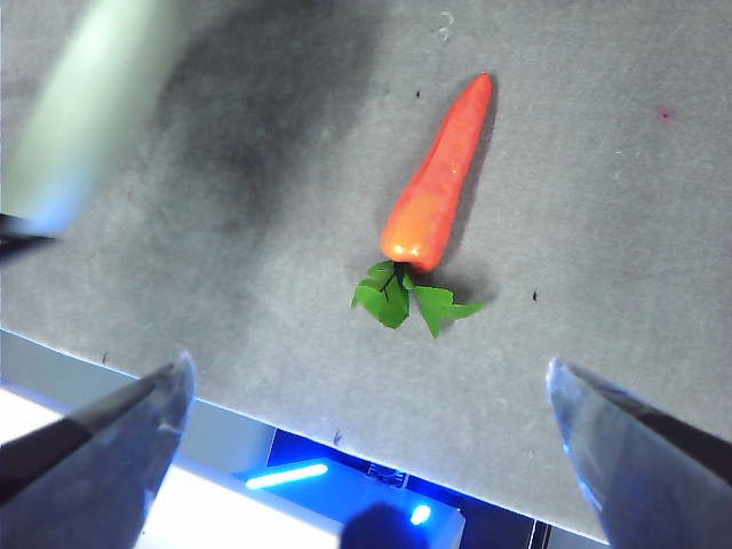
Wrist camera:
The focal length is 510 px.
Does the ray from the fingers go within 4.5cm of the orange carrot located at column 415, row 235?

Yes

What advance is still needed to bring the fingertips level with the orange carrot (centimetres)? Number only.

19.4

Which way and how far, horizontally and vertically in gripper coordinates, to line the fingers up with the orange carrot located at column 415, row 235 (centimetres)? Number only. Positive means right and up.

2.6, -2.2

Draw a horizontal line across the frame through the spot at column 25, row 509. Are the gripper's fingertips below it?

No

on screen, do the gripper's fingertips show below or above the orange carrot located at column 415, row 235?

Below

